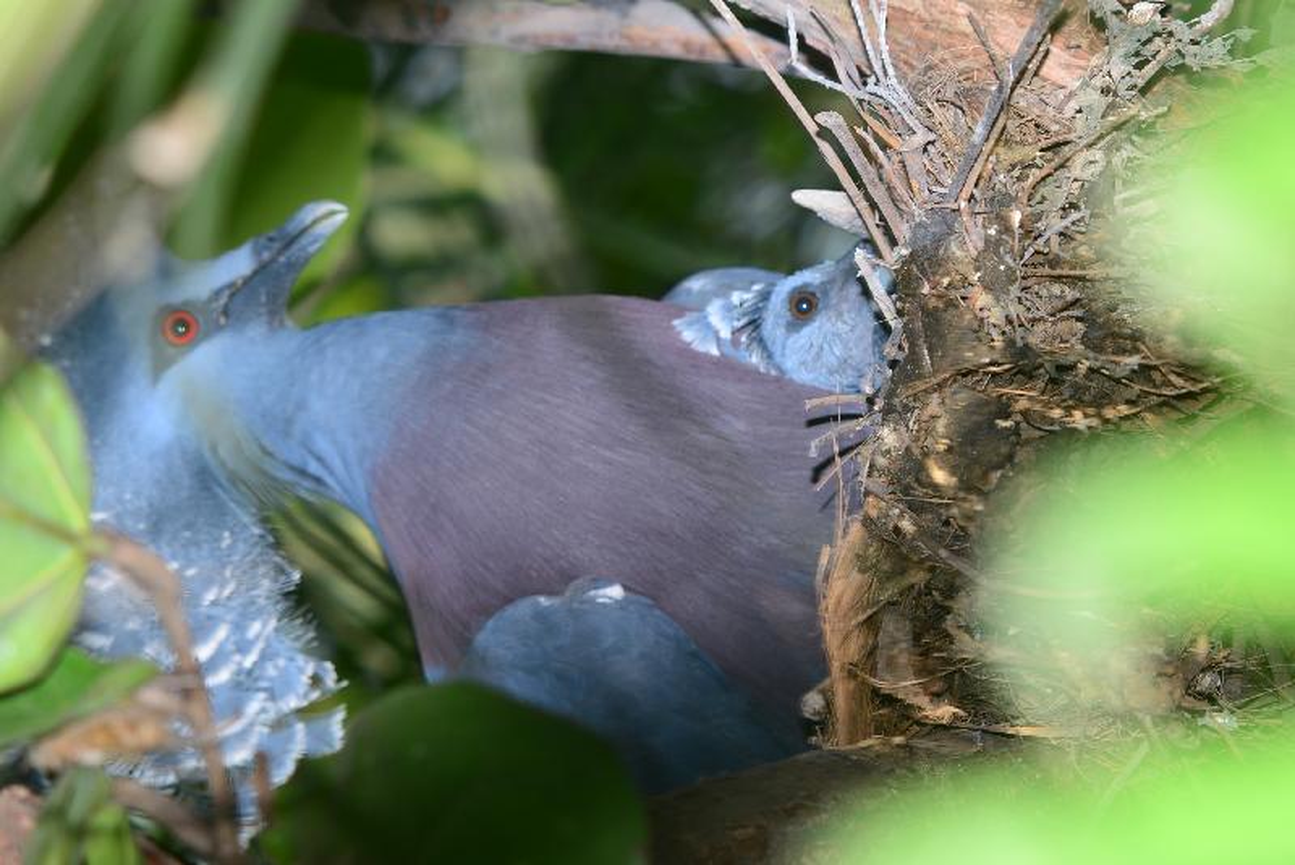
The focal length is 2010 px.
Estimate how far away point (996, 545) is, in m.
0.61
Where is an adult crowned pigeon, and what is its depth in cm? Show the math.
Pixel: (473, 494)
Endpoints: (52, 352), (816, 605)
Size in pixels = √((816 − 52)² + (605 − 352)²) = 805 px
Physical size ≈ 30.0 cm
Depth = focal length × physical size ÷ size in pixels = 2010 × 30.0 ÷ 805 = 74.9 cm
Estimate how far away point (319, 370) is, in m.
0.76
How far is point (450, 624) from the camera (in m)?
0.76
